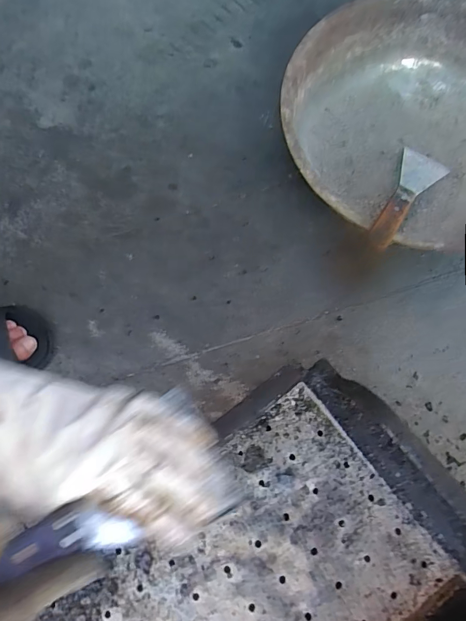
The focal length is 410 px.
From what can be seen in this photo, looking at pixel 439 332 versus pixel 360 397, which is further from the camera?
pixel 439 332

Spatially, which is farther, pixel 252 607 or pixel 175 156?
pixel 175 156

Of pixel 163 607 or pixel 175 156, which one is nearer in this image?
pixel 163 607

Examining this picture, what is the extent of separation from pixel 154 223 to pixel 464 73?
0.527 meters

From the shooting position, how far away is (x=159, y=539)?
29.8 cm

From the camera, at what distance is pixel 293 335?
570 mm

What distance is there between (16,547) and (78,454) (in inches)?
2.58

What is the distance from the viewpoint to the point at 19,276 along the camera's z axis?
0.594 meters

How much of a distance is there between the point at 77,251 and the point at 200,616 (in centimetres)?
48.0

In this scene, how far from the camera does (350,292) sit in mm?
583

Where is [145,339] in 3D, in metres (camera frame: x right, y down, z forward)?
(-0.123, 0.040, 0.570)

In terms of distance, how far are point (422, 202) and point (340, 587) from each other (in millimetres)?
500

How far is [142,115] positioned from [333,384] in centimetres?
53.2

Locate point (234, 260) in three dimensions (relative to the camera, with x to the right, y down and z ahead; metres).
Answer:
(0.003, -0.074, 0.594)

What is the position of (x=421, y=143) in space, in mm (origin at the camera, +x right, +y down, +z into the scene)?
(277, -246, 597)

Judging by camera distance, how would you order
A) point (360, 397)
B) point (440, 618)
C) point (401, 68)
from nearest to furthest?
1. point (360, 397)
2. point (440, 618)
3. point (401, 68)

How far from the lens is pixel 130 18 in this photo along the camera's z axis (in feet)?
2.256

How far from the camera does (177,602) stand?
408 mm

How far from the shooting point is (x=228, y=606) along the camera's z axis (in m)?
0.405

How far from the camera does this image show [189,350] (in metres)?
0.565

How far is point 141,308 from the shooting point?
1.907ft

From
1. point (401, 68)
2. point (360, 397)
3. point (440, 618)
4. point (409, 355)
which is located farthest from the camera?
point (401, 68)

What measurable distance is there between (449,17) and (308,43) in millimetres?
218
